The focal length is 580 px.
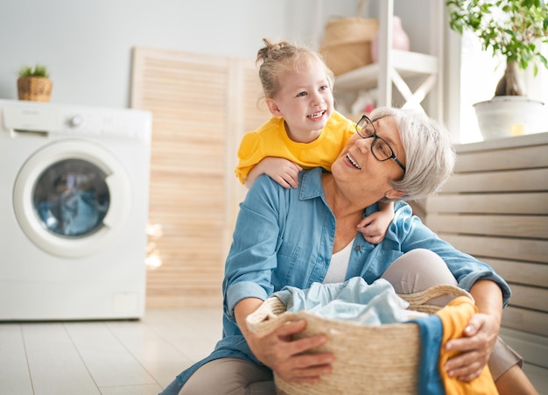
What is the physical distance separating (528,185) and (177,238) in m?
1.99

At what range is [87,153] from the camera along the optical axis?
2.87 m

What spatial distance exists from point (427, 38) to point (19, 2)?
2277 mm

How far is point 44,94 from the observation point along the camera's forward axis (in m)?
3.03

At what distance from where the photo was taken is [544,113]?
251 cm

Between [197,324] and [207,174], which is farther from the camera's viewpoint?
[207,174]

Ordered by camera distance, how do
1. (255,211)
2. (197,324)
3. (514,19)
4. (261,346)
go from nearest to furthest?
(261,346) → (255,211) → (514,19) → (197,324)

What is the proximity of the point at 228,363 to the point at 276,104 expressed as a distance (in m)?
0.75

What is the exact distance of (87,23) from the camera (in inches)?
133

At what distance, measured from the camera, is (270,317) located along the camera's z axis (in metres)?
1.19

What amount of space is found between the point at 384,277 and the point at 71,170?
1.97 meters

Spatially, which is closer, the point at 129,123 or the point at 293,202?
the point at 293,202

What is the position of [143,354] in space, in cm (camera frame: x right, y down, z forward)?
(-50, 60, 222)

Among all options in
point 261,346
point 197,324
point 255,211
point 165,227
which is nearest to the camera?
point 261,346

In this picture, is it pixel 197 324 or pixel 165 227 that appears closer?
pixel 197 324

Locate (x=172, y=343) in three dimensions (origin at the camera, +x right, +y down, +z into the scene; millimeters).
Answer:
(-419, 606, 2414)

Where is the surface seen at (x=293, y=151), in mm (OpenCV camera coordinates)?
(54, -124, 1593)

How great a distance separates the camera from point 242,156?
5.51ft

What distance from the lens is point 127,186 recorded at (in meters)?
2.92

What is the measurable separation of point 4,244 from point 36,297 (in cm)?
29

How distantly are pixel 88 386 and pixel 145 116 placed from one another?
1.58 meters

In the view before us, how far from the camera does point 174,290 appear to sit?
3434 mm

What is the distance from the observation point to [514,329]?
230 centimetres
